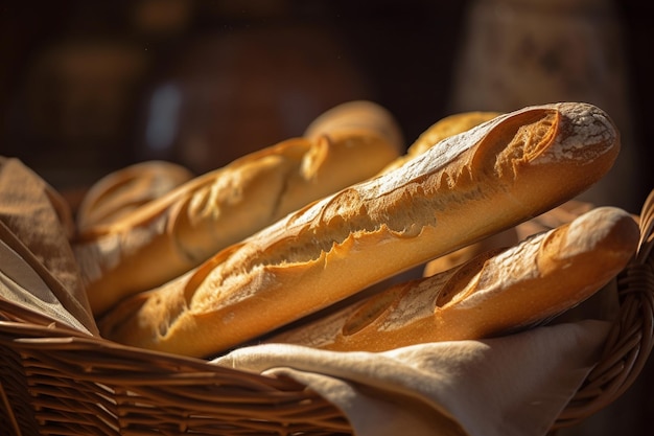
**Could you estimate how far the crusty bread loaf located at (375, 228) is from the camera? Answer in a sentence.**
From the lens, the crusty bread loaf located at (375, 228) is about 818 mm away.

